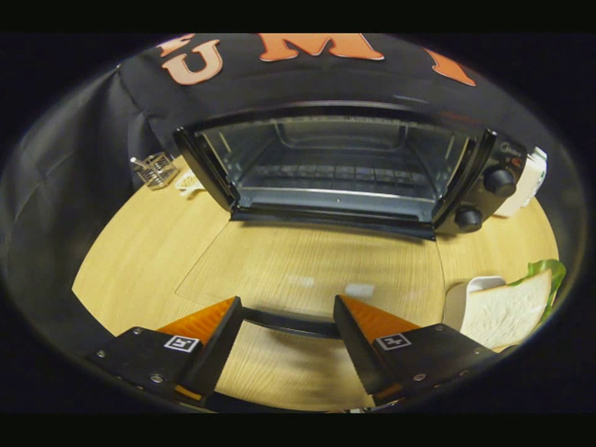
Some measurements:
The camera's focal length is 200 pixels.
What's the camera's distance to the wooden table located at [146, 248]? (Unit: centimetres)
32.8 cm.
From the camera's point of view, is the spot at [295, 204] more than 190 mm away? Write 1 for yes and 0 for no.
1
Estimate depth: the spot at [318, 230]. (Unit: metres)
0.284 m.
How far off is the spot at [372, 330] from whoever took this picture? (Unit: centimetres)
9.1 cm.
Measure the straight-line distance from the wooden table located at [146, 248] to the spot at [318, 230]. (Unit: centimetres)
34.1 cm.
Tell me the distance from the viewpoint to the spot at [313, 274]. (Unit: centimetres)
23.9 cm.
